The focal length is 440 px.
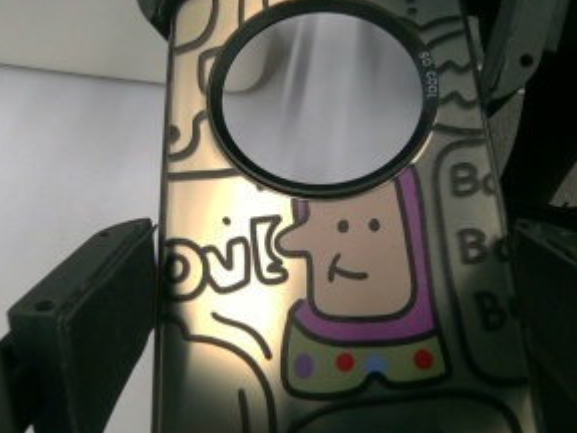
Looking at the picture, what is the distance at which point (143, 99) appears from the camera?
275mm

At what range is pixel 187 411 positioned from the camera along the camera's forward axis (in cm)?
8.1

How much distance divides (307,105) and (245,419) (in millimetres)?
78

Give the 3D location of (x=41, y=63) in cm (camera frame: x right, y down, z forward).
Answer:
(-15.7, -9.7, 27.2)

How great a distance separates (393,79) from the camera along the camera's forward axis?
10.4cm

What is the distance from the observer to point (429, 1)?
10.7 centimetres

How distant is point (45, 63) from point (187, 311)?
0.256 meters

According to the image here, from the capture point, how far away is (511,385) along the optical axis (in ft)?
0.261

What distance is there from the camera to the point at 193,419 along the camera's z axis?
0.080 m

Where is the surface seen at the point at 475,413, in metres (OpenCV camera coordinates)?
(0.034, 0.036, 0.078)

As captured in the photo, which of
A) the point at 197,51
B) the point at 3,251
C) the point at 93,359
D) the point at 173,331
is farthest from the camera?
the point at 3,251

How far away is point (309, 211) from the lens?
3.59 inches

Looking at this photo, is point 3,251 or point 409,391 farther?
point 3,251

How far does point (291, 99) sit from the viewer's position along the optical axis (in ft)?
0.390

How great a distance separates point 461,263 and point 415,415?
3.0cm

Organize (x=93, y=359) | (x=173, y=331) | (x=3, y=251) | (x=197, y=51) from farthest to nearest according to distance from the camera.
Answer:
1. (x=3, y=251)
2. (x=197, y=51)
3. (x=173, y=331)
4. (x=93, y=359)

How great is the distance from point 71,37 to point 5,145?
75 mm

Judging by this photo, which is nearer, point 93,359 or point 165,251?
point 93,359

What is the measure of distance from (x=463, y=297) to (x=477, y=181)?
25mm

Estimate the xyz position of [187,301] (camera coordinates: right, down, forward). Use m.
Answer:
(-0.020, 0.017, 0.087)

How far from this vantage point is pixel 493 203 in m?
0.091

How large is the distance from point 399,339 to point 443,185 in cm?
3.3

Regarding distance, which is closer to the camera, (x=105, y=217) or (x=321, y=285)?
(x=321, y=285)
